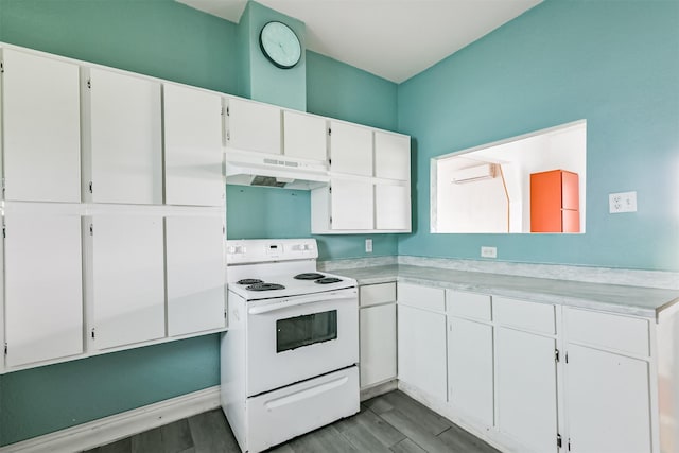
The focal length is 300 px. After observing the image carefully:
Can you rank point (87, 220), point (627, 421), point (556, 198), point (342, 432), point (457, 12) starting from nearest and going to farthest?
1. point (627, 421)
2. point (87, 220)
3. point (342, 432)
4. point (457, 12)
5. point (556, 198)

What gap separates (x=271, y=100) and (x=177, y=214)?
1141 millimetres

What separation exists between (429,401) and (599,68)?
8.38 ft

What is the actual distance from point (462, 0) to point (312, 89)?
137 cm

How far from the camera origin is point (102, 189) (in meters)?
1.68

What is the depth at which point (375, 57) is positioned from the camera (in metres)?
2.98

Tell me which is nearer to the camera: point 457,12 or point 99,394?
point 99,394

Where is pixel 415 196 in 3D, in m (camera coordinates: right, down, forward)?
(0.82, -0.32, 3.26)

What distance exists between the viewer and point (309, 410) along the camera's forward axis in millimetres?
1948

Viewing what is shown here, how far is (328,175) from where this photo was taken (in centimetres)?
248

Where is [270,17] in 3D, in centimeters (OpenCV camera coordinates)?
(-54, -163, 236)

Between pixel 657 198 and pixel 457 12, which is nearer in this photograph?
pixel 657 198

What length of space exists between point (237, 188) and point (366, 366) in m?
1.72

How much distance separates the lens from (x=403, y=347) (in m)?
2.43

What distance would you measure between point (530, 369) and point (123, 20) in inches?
132

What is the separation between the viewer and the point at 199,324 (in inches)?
77.3

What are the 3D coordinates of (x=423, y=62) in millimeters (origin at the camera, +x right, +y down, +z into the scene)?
(844, -1646, 3025)

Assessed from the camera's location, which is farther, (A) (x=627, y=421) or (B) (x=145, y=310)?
(B) (x=145, y=310)

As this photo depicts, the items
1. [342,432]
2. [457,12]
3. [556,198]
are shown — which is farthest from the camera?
[556,198]

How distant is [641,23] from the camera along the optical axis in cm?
178

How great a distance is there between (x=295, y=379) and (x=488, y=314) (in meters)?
1.27

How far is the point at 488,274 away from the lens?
2484mm

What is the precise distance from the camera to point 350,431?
2008 millimetres
